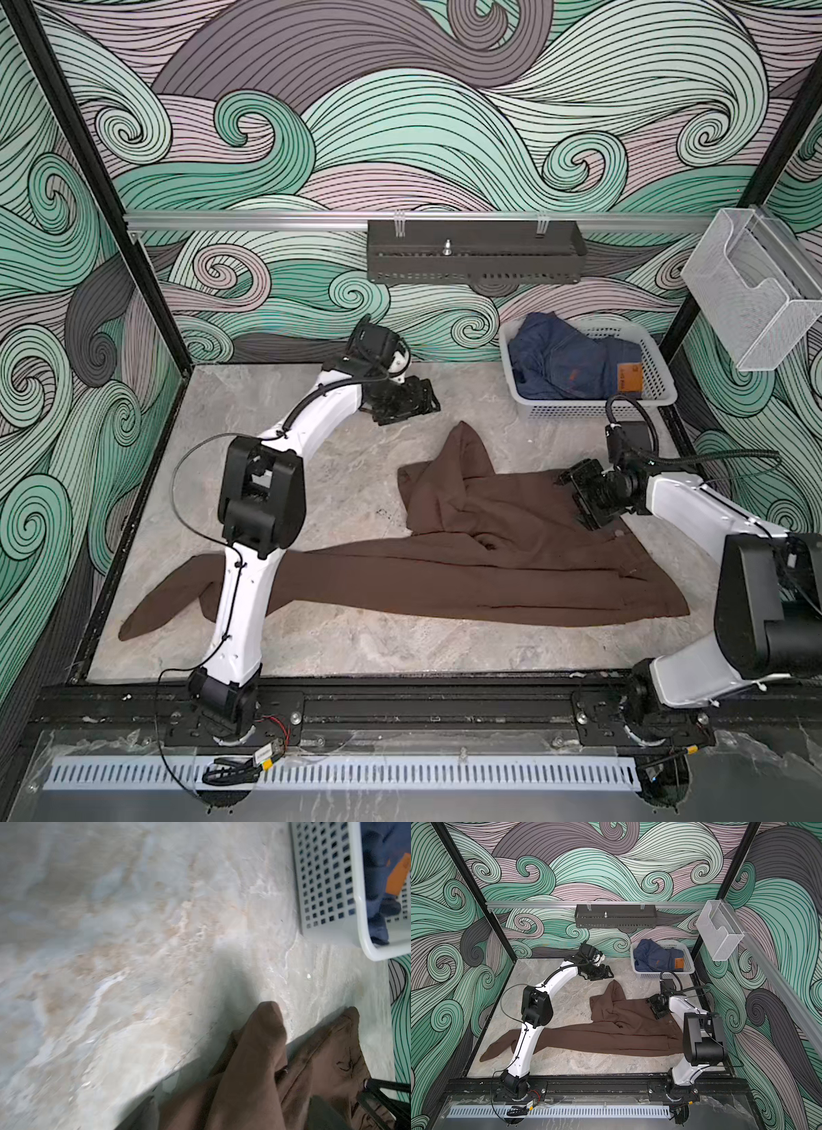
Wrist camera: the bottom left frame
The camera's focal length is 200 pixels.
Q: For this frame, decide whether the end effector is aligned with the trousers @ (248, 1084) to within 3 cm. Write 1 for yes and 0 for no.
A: 0
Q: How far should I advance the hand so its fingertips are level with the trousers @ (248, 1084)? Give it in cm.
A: 5.6
